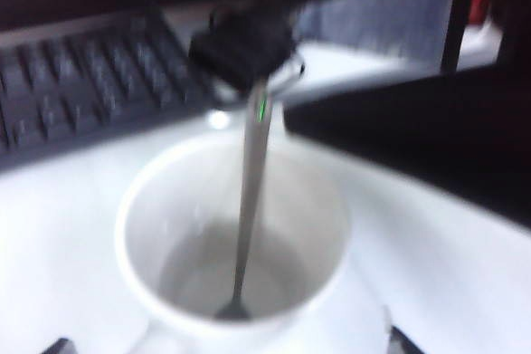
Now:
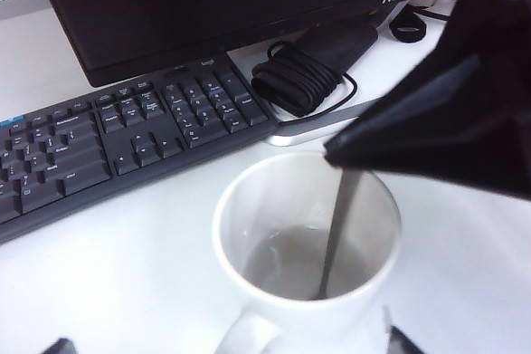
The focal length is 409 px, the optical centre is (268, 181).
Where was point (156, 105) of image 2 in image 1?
[71, 66]
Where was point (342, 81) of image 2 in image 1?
[289, 57]
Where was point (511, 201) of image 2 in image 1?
[453, 198]
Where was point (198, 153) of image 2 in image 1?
[119, 126]
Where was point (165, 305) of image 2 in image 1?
[67, 306]
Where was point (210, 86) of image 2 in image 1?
[140, 50]
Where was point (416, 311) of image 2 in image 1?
[353, 314]
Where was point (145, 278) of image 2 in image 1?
[44, 272]
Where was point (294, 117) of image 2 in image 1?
[235, 93]
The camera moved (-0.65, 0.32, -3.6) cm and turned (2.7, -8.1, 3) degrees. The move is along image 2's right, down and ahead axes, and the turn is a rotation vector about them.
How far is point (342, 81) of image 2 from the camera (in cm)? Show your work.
Same point in image 1: (289, 57)
Lens distortion: small
With the camera's turn undone = (289, 57) rotated by (-2.7, 8.1, -3) degrees = (341, 74)
Disparity in y = 74 − 81 = -7 px, too small to triangulate
Depth by eye ≈ 44.2 cm
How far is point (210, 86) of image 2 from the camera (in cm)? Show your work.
Same point in image 1: (140, 50)
Lens distortion: small
With the camera's turn undone = (140, 50) rotated by (-2.7, 8.1, -3) degrees = (197, 80)
Disparity in x = 197 − 210 = -13 px
Pixels from centre = 197 − 268 = -71 px
Depth = (focal length × move right − pixels from centre × move ahead) / disparity = (409 × (-0.65) − (-71) × (-3.6)) / (-13) = (-265.85 − 255.6) / (-13) = -521.45 / (-13) = 40.1 cm
